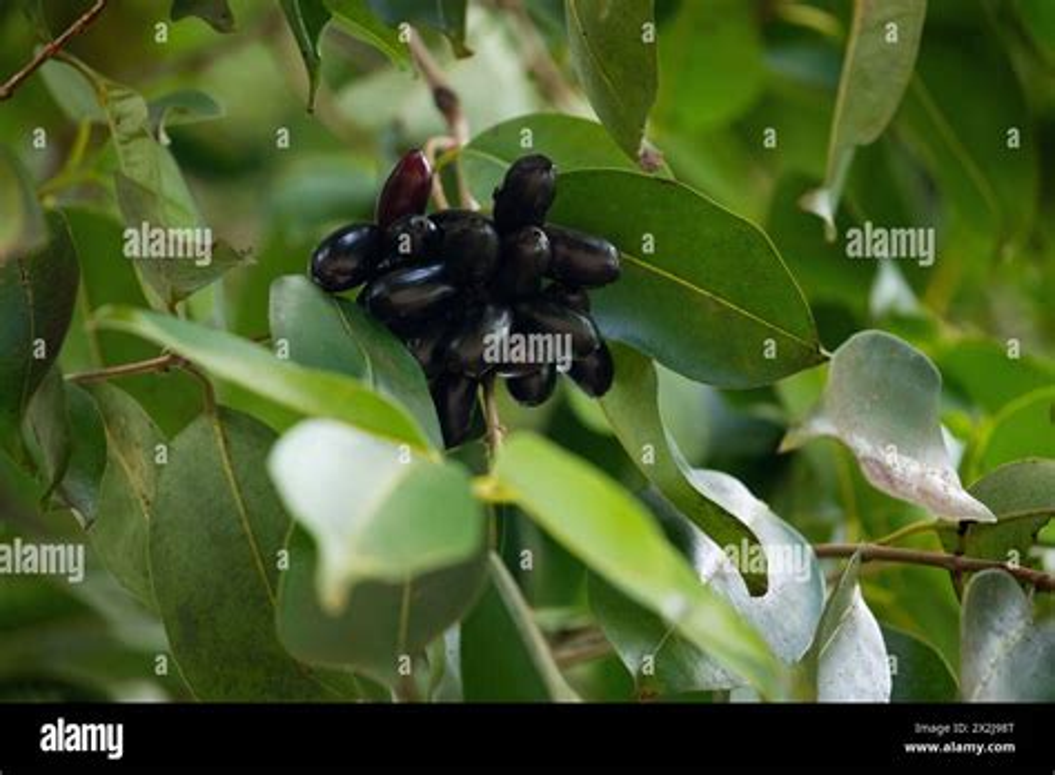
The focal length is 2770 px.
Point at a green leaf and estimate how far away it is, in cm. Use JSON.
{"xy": [270, 375], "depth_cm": 54.9}
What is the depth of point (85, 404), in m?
0.714
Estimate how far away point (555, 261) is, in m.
0.675
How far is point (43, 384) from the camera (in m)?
0.683
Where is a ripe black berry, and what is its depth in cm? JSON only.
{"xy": [408, 295], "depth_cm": 66.3}
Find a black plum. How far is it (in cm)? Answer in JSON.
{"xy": [526, 192], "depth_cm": 68.4}
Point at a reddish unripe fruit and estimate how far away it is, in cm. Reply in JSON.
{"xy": [406, 190], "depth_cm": 68.9}
